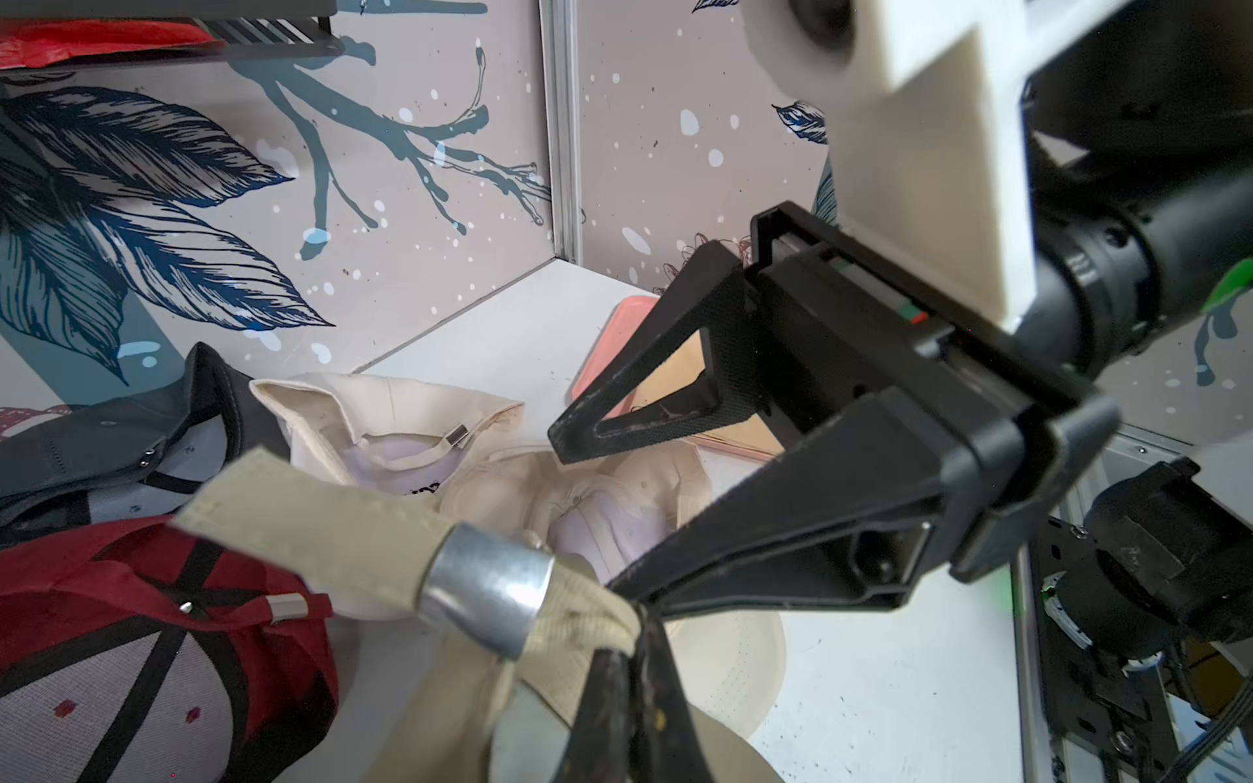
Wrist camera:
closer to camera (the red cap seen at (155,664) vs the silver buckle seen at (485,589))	The silver buckle
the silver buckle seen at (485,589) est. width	2 centimeters
